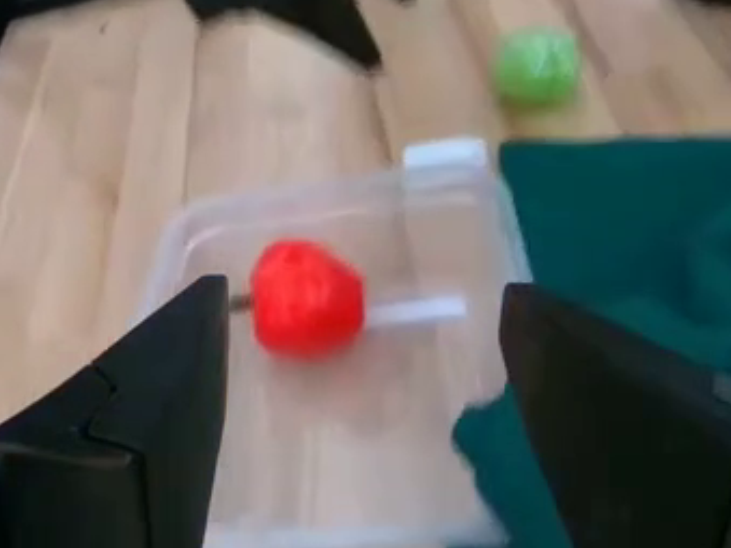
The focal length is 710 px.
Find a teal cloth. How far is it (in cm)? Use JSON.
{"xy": [678, 227], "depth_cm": 35.5}
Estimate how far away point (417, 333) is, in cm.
35.7
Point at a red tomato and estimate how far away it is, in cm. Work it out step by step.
Pixel: (305, 283)
Opposite edges: (307, 242), (307, 357)
Size in pixels = 357 - 242 = 115 px
True size ~ 5.4 cm
Distance = focal length * true size / size in pixels = 710 * 5.4 / 115 = 33.3 cm
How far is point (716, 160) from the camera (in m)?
0.374
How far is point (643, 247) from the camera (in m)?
0.353
